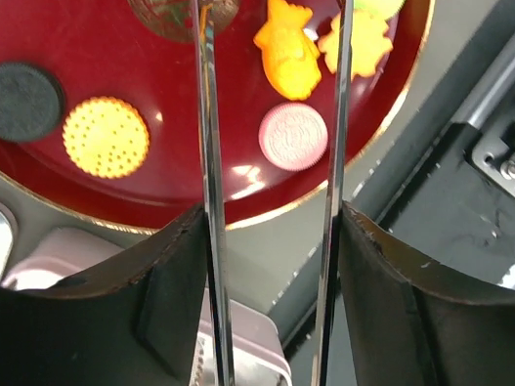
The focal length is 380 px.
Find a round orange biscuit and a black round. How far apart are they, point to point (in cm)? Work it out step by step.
Round orange biscuit: at (105, 131), depth ≈ 22.4 cm
Black round: at (18, 100), depth ≈ 20.9 cm
Gap across the image ≈ 4.6 cm
Depth gap = 22.4 - 20.9 = 1.5 cm
Distance = sqrt(gap across the image^2 + depth gap^2) = sqrt(4.6^2 + 1.5^2) = 4.8 cm
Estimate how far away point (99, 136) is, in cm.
22.4
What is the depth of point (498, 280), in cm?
31.5
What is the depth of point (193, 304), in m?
0.119
